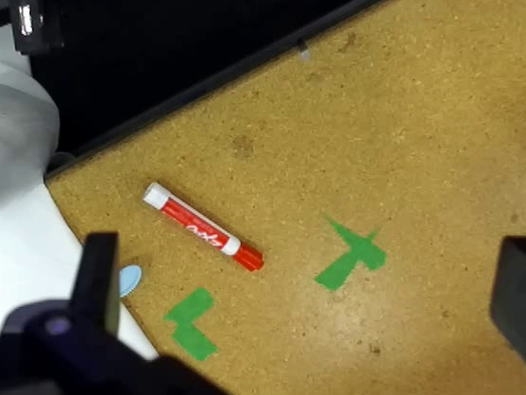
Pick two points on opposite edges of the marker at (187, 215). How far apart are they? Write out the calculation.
Physical size: about 11.8 cm
Edges: (147, 189), (262, 265)
Size in pixels = sqrt((262 - 147)^2 + (265 - 189)^2) = 138 px
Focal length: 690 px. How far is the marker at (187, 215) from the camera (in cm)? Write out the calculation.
Depth = focal length * physical size / size in pixels = 690 * 11.8 / 138 = 59.0 cm
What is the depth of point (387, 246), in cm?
61.0
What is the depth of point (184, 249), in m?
0.600
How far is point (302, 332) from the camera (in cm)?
63.0
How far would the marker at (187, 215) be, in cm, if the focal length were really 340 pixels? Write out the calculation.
Depth = focal length * physical size / size in pixels = 340 * 11.8 / 138 = 29.1 cm
